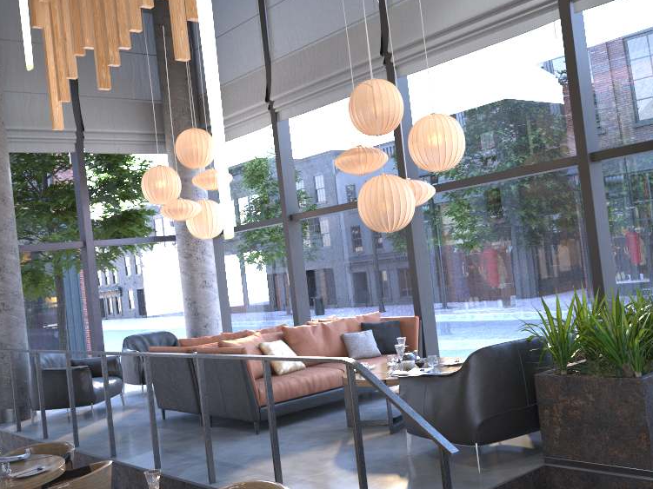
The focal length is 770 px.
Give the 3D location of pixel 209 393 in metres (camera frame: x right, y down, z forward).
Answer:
(-1.04, 1.34, 6.92)

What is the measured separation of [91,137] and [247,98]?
2.14 m

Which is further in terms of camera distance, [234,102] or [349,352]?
[234,102]

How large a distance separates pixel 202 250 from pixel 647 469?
7271 mm

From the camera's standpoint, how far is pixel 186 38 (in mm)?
5882

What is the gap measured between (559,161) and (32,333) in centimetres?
1457

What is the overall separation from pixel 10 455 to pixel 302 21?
5.69 meters

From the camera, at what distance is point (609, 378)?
4.32 m

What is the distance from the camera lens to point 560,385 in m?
4.57

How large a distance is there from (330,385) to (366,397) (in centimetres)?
83

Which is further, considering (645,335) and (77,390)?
(77,390)

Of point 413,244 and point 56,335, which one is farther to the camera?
point 56,335

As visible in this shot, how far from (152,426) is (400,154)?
150 inches

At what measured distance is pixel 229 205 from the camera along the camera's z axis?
9.02ft

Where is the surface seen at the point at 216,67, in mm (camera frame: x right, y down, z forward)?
(-395, -634, 2760)

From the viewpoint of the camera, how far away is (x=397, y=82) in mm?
7981

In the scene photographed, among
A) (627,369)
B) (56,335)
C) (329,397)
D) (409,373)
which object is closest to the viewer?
(627,369)

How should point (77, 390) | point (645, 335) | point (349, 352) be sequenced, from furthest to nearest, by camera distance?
point (77, 390)
point (349, 352)
point (645, 335)

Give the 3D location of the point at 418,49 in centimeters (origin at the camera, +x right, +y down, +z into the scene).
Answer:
(91, -194, 764)

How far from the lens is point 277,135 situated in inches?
375

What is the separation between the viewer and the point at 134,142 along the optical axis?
1059 cm

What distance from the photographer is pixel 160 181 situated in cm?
902

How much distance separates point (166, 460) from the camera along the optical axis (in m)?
5.90
